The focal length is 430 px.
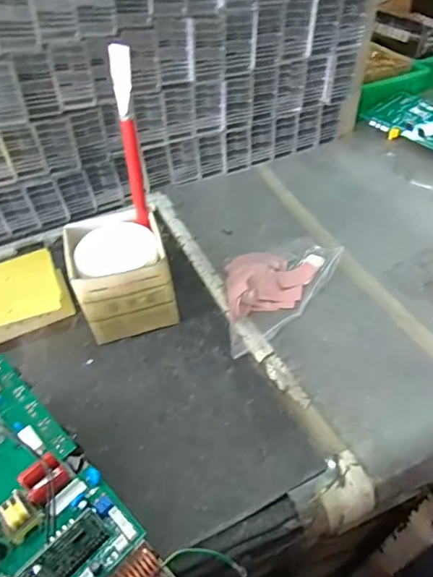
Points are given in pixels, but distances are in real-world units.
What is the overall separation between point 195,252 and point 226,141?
240 millimetres

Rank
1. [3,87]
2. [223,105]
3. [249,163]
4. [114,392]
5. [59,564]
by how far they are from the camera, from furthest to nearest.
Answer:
[249,163], [223,105], [3,87], [114,392], [59,564]

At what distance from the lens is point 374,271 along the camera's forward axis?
0.61 metres

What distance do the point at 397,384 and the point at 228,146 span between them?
1.655 ft

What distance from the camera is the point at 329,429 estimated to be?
43.5cm

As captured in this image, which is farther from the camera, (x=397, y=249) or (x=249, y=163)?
(x=249, y=163)

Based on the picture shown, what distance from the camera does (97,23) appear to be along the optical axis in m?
0.57

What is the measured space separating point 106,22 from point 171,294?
1.212ft

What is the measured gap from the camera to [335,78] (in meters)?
0.77

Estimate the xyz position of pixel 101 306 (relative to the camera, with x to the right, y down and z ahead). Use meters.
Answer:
(-0.132, 0.021, 0.499)

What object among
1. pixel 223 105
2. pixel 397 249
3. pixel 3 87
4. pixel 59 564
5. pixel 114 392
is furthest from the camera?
pixel 223 105

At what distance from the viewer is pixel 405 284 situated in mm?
583

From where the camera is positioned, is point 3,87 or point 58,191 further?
point 58,191

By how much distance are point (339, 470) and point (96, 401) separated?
0.882ft

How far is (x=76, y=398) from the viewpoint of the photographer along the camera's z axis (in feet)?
1.63

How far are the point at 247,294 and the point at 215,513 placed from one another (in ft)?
0.80

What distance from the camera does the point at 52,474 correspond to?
308mm

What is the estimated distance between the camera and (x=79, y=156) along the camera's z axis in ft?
2.23

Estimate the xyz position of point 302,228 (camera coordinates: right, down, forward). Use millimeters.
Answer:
(134, -94, 676)

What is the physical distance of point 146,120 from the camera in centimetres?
68.5

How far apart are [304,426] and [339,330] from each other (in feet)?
0.47

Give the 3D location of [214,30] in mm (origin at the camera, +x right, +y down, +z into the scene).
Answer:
(-3, -369, 624)

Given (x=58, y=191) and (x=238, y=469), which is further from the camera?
(x=58, y=191)
